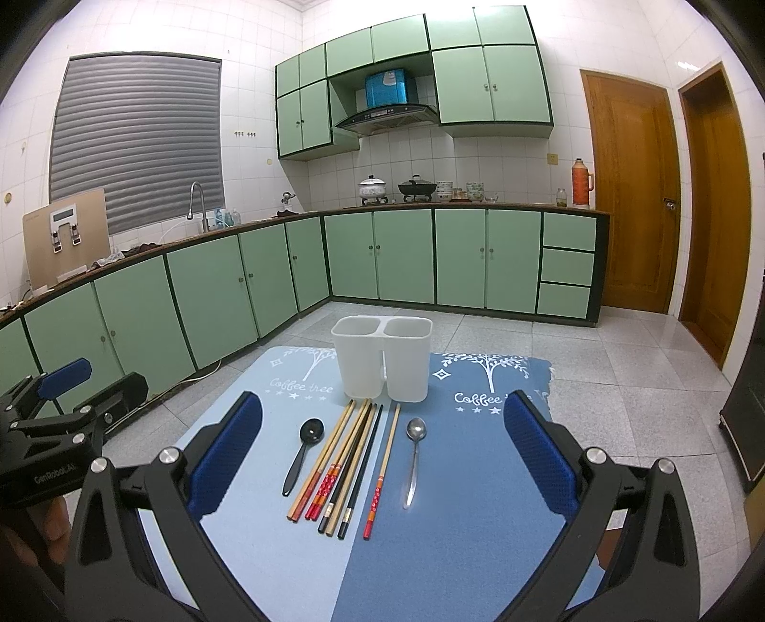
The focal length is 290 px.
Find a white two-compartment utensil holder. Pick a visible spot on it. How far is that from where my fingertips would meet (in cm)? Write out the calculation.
Where the fingertips would meet: pixel (386, 393), depth ≈ 12.9 cm
White two-compartment utensil holder: pixel (365, 339), depth ≈ 42.8 cm
Ahead = object depth - fingertip depth = 42.8 - 12.9 = 29.9 cm
Right of the fingertips ≈ -2.8 cm
Down from the fingertips ≈ 0.3 cm
Distance = √(ahead² + right² + down²) = √(29.9² + (-2.8)² + 0.3²) = 30.0 cm
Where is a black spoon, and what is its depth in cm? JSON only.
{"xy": [311, 430], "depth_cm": 39.3}
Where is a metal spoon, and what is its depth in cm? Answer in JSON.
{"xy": [415, 428], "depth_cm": 39.4}
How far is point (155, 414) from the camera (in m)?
1.11
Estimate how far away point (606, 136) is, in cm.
147.7
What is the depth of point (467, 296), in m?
2.00
